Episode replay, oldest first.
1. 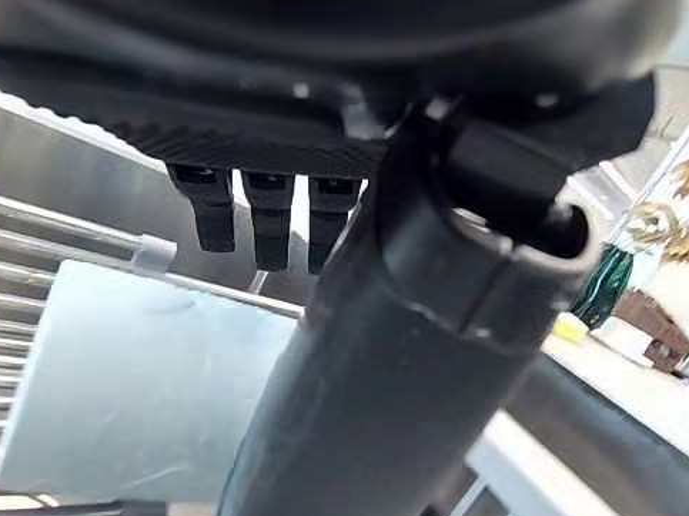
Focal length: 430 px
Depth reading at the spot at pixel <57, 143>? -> 30.2 cm
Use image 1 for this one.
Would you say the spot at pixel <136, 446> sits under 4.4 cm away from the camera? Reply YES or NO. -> NO
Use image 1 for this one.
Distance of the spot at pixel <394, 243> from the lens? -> 5.6 cm
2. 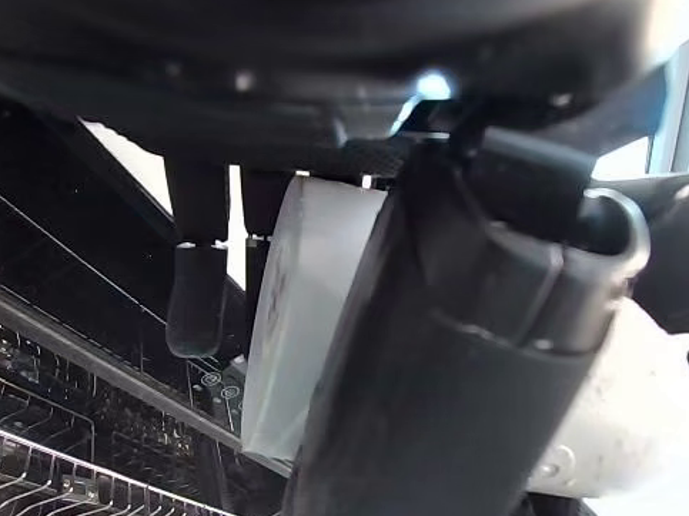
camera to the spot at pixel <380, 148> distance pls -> 7.7 cm
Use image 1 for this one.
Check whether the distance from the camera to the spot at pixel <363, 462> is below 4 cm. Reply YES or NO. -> NO
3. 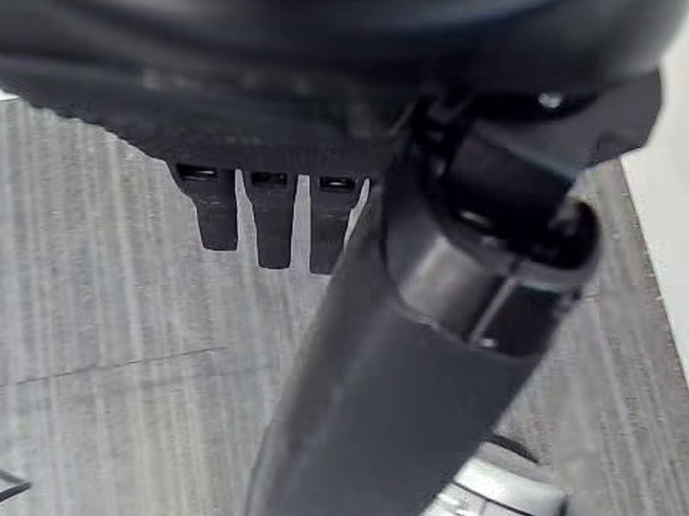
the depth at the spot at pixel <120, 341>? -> 62.5 cm
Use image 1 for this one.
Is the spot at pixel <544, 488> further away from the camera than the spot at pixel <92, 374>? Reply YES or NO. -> YES
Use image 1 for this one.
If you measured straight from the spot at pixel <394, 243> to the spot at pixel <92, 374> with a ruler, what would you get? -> 9.2 cm
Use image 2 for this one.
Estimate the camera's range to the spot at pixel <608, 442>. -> 9.7 cm
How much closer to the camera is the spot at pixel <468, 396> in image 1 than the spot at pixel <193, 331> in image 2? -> 8.0 cm
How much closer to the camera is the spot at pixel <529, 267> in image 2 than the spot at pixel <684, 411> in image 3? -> 53.0 cm
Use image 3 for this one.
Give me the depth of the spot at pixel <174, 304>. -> 63.4 cm
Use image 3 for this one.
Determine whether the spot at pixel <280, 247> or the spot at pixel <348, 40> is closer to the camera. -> The spot at pixel <348, 40>
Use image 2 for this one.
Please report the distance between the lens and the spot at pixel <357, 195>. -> 9.7 cm
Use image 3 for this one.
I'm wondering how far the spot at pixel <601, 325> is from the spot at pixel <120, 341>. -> 68.6 cm
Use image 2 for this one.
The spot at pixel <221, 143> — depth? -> 6.6 cm
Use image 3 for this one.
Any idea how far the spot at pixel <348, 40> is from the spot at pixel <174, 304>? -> 64.7 cm
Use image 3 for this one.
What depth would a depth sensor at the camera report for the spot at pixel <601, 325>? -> 60.8 cm
